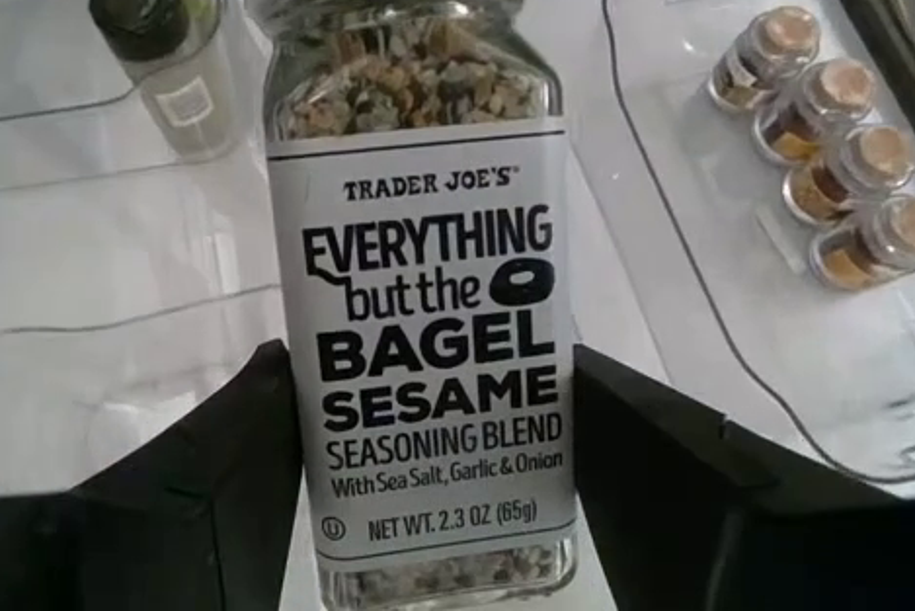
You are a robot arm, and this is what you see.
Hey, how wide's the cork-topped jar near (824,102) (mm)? 38 millimeters.
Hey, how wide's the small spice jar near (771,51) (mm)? 37 millimeters.
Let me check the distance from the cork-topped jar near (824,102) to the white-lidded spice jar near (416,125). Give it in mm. 356 millimeters.
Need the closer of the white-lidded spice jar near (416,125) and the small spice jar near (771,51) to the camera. The white-lidded spice jar.
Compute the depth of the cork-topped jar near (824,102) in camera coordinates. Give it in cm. 33.9 centimeters.
